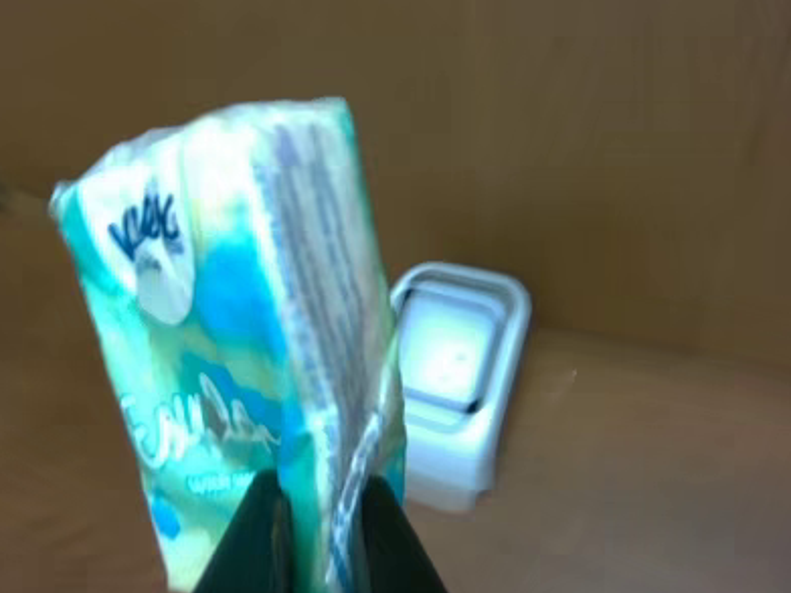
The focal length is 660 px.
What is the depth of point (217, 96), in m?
0.460
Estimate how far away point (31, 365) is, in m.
0.583
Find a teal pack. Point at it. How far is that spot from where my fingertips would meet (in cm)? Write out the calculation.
Where the fingertips would meet: at (338, 509), depth ≈ 9.5 cm
Teal pack: at (213, 219), depth ≈ 7.9 cm
Forward = object depth − fingertip depth = 7.9 − 9.5 = -1.6 cm
Right of the fingertips ≈ -1.5 cm
Down from the fingertips ≈ -4.1 cm
Total distance = √(forward² + right² + down²) = √((-1.6)² + (-1.5)² + (-4.1)²) = 4.6 cm
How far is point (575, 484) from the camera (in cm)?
41.6
